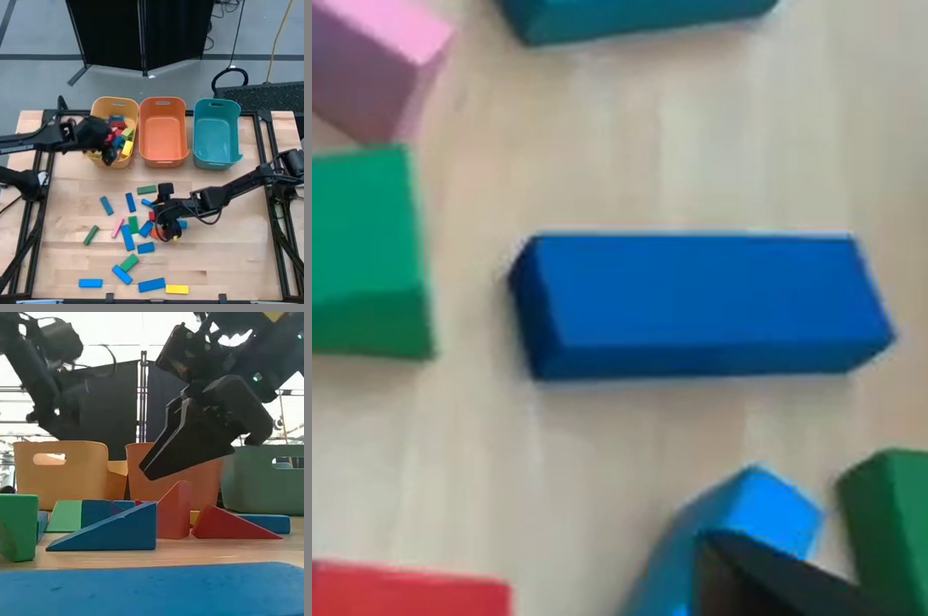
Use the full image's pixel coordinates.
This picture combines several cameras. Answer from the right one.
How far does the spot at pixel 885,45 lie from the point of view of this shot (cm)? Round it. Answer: 29cm
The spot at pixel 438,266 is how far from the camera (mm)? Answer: 191mm
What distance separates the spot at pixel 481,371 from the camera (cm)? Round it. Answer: 18cm
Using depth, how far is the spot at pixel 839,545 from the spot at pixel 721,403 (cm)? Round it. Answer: 3cm
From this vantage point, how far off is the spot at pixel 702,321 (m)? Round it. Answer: 0.19m
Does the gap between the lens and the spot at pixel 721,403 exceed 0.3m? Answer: nope
